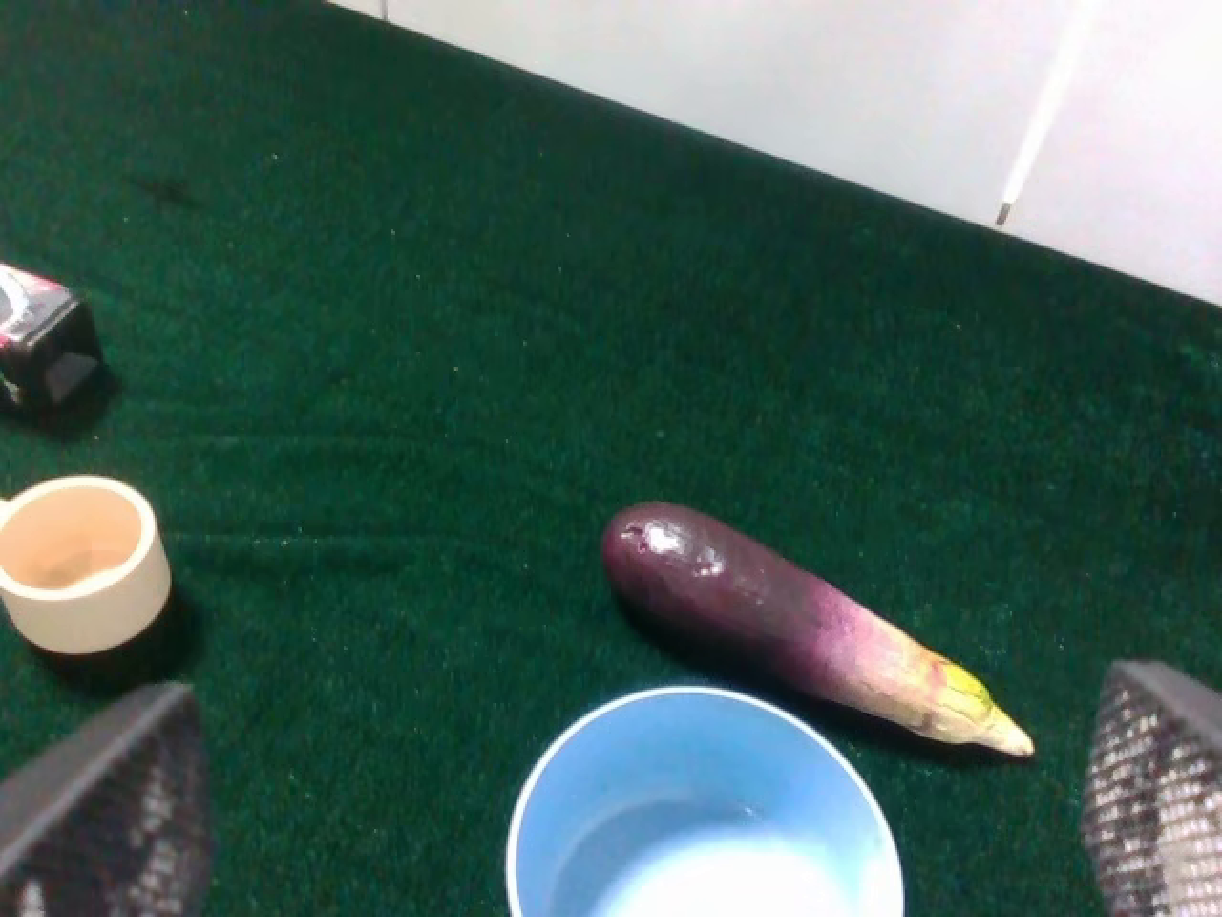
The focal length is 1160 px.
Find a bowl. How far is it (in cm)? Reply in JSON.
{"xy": [684, 801], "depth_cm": 39.8}
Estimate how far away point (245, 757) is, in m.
0.40
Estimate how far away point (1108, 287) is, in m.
0.63
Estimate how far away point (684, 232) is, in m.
0.63
